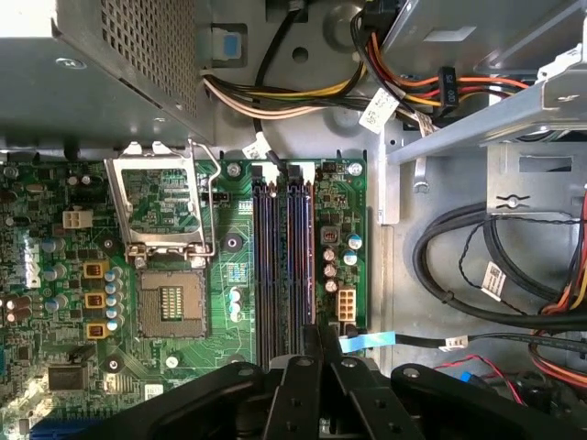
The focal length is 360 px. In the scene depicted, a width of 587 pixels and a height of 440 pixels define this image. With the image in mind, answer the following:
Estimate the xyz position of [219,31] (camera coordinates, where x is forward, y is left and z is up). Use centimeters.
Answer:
(21.8, 4.5, 11.7)

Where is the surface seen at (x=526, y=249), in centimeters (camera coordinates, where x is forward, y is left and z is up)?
(23.2, -15.0, -1.6)

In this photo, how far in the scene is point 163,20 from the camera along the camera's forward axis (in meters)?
0.14

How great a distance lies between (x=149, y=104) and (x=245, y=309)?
0.444 ft

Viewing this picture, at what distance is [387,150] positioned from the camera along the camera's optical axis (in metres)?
0.22

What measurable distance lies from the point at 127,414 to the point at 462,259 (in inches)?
8.26

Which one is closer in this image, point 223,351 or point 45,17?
point 45,17

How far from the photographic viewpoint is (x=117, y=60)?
97 mm

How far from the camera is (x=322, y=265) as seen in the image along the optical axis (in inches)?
8.40

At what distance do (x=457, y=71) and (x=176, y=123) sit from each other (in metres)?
0.15

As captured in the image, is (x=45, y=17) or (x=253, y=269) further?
(x=253, y=269)

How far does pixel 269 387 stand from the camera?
0.352ft

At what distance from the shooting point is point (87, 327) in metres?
0.21

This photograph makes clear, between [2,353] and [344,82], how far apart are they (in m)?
0.26

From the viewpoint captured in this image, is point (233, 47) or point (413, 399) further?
point (233, 47)

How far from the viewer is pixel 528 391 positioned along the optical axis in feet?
0.70

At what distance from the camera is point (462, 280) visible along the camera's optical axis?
236 mm
